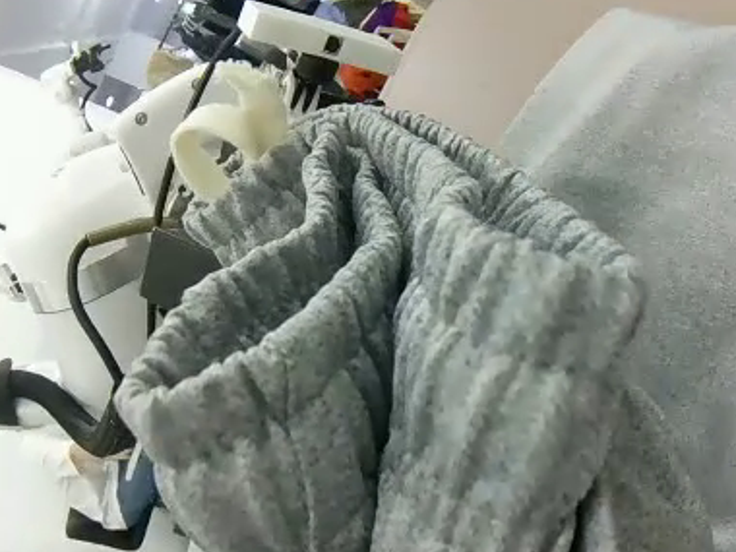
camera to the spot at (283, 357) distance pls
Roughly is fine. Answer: approximately 9 cm
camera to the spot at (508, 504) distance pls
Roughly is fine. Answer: approximately 8 cm
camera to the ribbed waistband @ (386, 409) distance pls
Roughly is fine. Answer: approximately 10 cm
